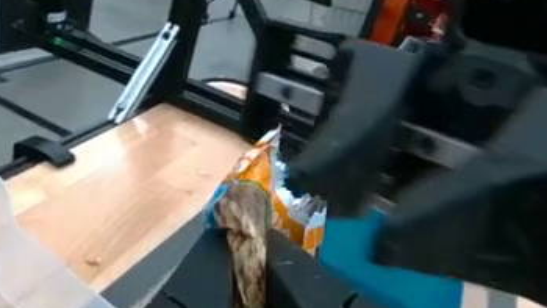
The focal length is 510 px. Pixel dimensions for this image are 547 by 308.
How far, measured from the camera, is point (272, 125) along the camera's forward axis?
237 millimetres

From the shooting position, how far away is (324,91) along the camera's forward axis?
201mm

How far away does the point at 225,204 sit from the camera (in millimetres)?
96

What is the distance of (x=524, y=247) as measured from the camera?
0.503 ft

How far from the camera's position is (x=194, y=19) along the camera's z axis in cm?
64.7

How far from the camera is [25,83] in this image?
2471 millimetres

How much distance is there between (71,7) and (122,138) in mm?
306

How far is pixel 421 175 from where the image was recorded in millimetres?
192

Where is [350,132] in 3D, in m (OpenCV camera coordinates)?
(0.021, -0.006, 0.150)

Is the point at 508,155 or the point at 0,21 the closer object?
the point at 508,155

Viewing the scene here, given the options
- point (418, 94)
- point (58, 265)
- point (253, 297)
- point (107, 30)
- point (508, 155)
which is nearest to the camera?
point (253, 297)

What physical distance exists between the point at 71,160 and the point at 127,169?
0.058 m

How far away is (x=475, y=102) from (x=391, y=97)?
3.3 centimetres

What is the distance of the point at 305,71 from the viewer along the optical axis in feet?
0.732

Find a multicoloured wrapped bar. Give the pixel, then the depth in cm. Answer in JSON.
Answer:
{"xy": [243, 246], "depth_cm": 9.4}

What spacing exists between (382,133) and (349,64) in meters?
0.030

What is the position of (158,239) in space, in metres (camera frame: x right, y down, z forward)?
(-0.100, 0.074, 0.429)
